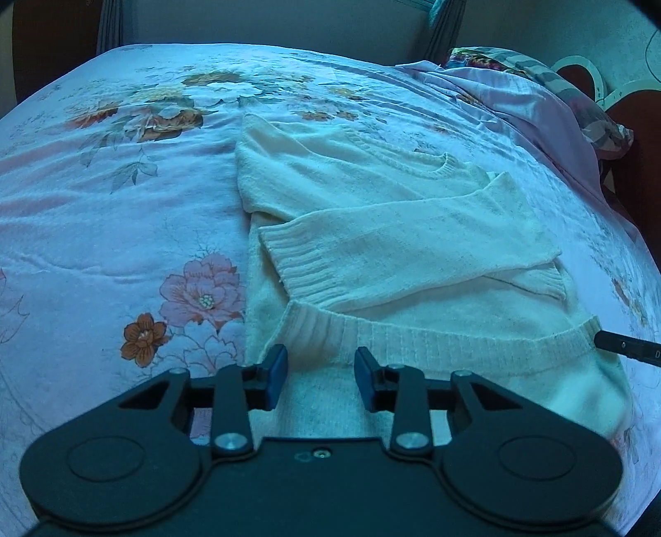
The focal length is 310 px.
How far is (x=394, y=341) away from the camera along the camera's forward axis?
174 millimetres

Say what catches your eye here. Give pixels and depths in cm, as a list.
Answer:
- ribbed bottom hem (413,339): 17.8 cm
- bed (103,215): 21.2 cm
- white knitted sweater (384,231): 24.4 cm

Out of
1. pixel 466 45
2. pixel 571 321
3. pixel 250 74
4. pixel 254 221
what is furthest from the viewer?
pixel 466 45

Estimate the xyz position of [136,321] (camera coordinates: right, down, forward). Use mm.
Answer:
(-113, 26, 161)

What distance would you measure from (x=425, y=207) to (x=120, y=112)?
44.7 cm

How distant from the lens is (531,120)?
24.91 inches

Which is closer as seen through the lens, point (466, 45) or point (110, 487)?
point (110, 487)

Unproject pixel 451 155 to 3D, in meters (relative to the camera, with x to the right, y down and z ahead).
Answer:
(0.194, -0.188, 0.411)

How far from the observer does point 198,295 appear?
184 millimetres

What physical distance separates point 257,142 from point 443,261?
0.214m

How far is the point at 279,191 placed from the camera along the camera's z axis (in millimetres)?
244

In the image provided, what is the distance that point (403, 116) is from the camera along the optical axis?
51.3 centimetres

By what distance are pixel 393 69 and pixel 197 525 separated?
131.2 cm

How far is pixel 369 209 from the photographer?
0.852 feet

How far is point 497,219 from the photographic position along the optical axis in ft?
1.080

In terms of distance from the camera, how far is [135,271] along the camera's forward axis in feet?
0.608

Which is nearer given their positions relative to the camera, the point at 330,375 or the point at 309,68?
the point at 330,375

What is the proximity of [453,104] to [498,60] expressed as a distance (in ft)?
1.336
